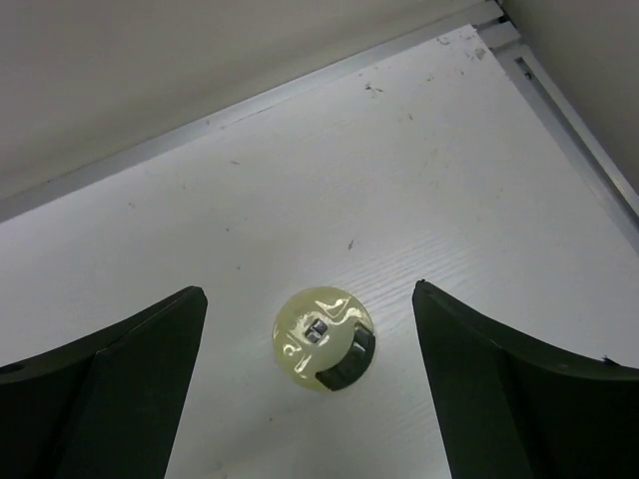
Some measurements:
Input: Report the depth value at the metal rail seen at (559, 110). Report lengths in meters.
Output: 0.326 m
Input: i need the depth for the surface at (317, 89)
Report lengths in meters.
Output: 0.336 m
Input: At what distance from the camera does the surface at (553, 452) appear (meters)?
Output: 0.062 m
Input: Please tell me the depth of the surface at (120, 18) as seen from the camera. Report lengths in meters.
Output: 0.216 m
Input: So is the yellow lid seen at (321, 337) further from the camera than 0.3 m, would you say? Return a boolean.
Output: false
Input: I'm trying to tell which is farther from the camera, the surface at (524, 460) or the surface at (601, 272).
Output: the surface at (601, 272)
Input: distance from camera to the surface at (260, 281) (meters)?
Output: 0.294 m
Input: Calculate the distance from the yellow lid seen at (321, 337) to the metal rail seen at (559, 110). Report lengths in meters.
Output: 0.293 m
